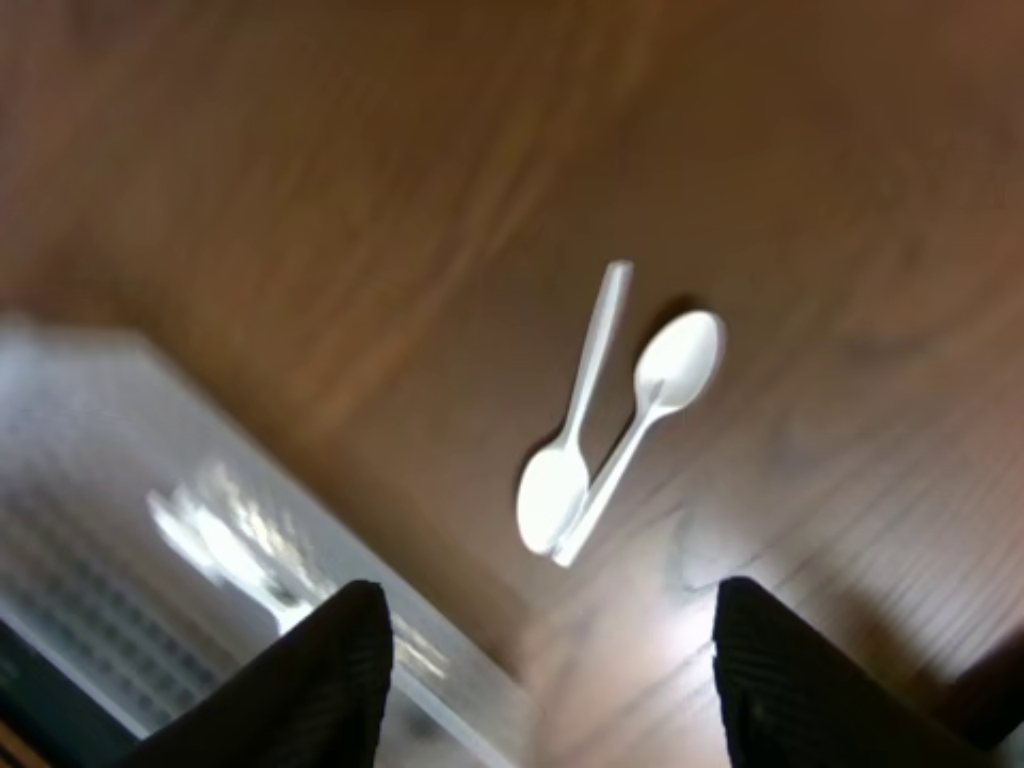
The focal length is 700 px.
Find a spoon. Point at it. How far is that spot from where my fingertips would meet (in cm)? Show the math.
Where the fingertips would meet: pixel (538, 635), depth ≈ 9.5 cm
Spoon: pixel (681, 359), depth ≈ 39.0 cm
Forward = object depth − fingertip depth = 39.0 − 9.5 = 29.5 cm
Right of the fingertips ≈ 8.0 cm
Down from the fingertips ≈ -4.7 cm
Total distance = √(forward² + right² + down²) = √(29.5² + 8.0² + (-4.7)²) = 30.9 cm
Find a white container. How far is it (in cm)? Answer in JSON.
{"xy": [69, 457], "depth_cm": 42.8}
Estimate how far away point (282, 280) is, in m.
0.407
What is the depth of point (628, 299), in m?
0.389
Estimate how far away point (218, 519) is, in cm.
42.3
